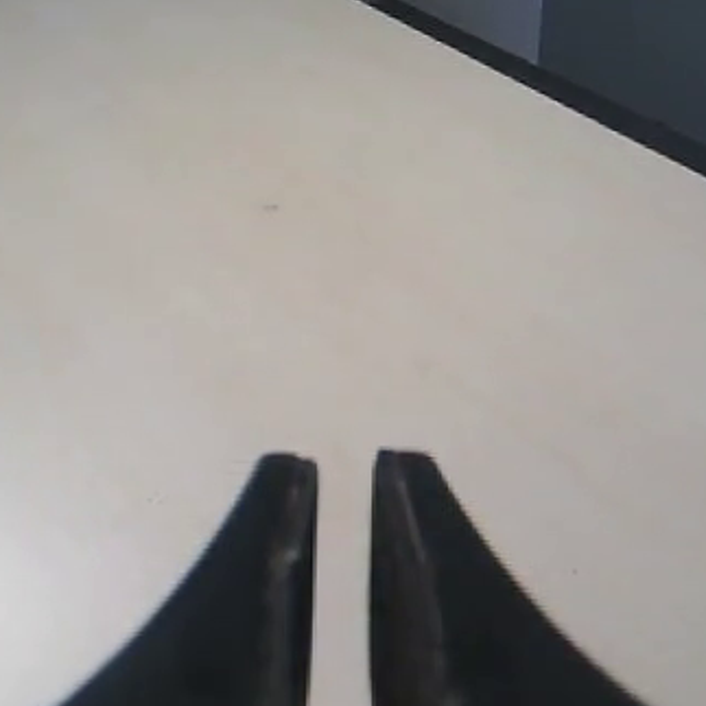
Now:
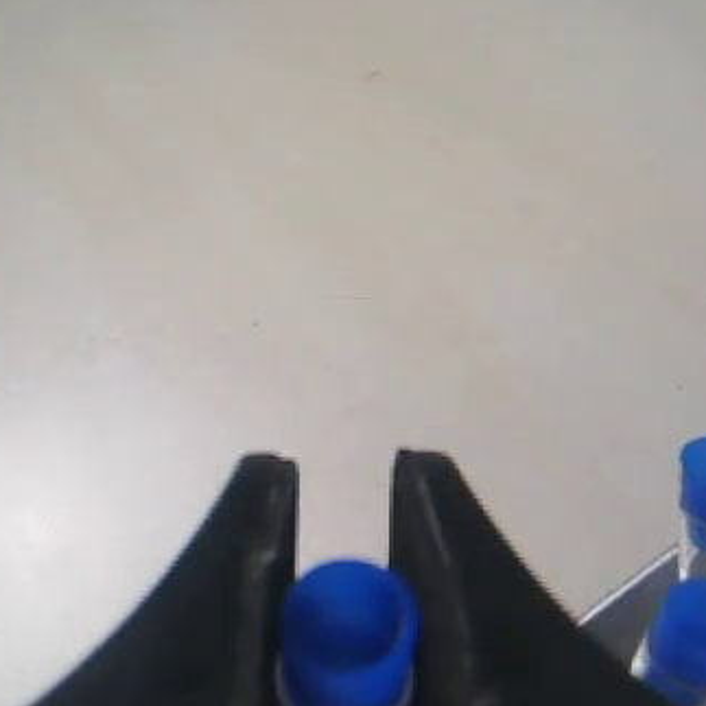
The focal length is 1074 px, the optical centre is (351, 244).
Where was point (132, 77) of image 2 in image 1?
[21, 205]
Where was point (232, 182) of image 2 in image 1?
[127, 329]
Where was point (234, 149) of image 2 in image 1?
[129, 291]
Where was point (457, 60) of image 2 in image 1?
[354, 195]
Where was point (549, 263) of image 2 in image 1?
[449, 427]
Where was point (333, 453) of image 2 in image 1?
hidden
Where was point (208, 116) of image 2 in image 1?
[102, 253]
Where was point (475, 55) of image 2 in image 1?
[371, 190]
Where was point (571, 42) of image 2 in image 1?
[464, 179]
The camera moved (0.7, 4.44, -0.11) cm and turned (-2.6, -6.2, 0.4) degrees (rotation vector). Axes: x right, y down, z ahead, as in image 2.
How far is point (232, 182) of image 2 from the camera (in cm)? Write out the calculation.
Match in image 1: (127, 329)
Lens distortion: small
Corrected for the turn = (127, 329) rotated by (2.6, 6.2, -0.4) degrees = (247, 280)
Disparity in y = 280 − 182 = 98 px
Pixels from centre = 280 − 244 = 36 px
Depth = (focal length × move down − pixels from centre × move ahead) ÷ disparity = (1074 × 4.44 − 36 × (-0.11)) ÷ 98 = (4768.56 − (-3.96)) ÷ 98 = 4772.52 ÷ 98 = 48.7 cm
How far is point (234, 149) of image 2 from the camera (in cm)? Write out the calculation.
Match in image 1: (129, 291)
Lens distortion: small
Corrected for the turn = (129, 291) rotated by (2.6, 6.2, -0.4) degrees = (248, 243)
Disparity in y = 243 − 149 = 94 px
Pixels from centre = 243 − 244 = -1 px
Depth = (focal length × move down − pixels from centre × move ahead) ÷ disparity = (1074 × 4.44 − (-1) × (-0.11)) ÷ 94 = (4768.56 − 0.11) ÷ 94 = 4768.45 ÷ 94 = 50.7 cm
